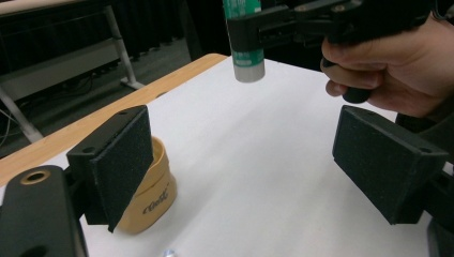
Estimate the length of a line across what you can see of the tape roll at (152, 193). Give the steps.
Physical size ~ 8.8 cm
Edges: (137, 232), (168, 157)
Size in the image = sqrt((168 - 137)**2 + (232 - 157)**2) = 81 px
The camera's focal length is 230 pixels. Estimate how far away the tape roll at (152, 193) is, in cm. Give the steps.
Depth = focal length * physical size / size in the image = 230 * 8.8 / 81 = 25.0 cm
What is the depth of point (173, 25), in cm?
259.8
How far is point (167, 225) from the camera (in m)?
0.263
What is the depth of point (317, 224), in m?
0.252
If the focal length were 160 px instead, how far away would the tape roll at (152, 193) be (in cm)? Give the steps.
Depth = focal length * physical size / size in the image = 160 * 8.8 / 81 = 17.4 cm
